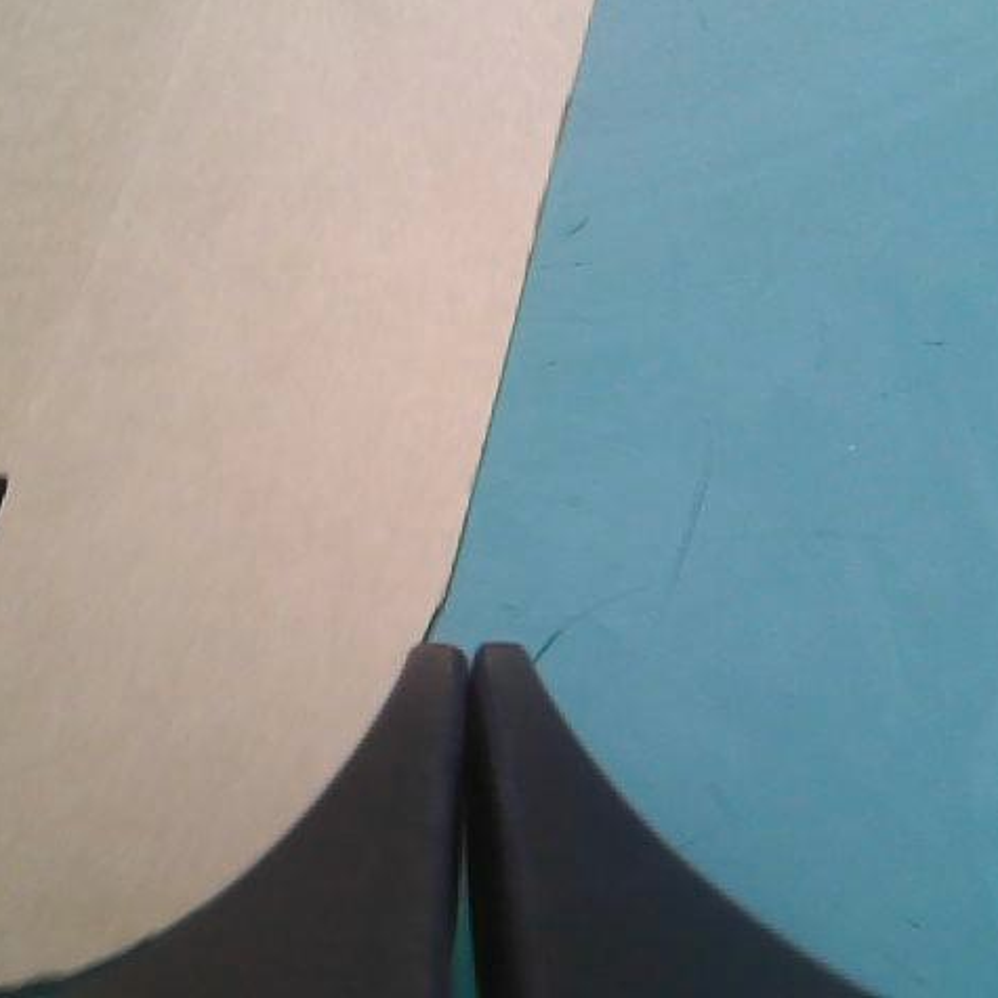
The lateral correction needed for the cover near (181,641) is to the left.
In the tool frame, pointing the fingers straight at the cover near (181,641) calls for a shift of 5.9cm to the left and 4.1cm down.
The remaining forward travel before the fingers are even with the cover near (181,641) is 8.5cm.
